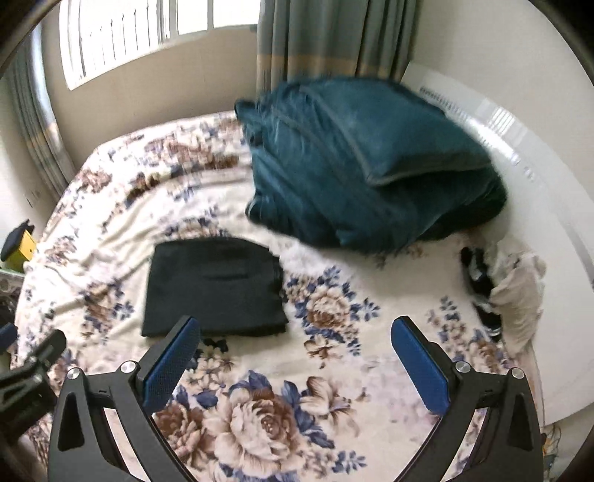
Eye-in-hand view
For this image, determine the depth of the spot at pixel 269,251. Give it in cm. 50 centimetres
Quick one: depth of the spot at pixel 320,97? Give it in cm. 64 centimetres
Distance between the spot at pixel 320,97 and the spot at pixel 130,144 please
Give it in cm. 88 centimetres
What is the distance between the camera and the spot at pixel 225,261? Give it in cm. 46 centimetres
What's the distance between the spot at pixel 239,111 and the spot at pixel 325,73? Give it in cm. 58 centimetres
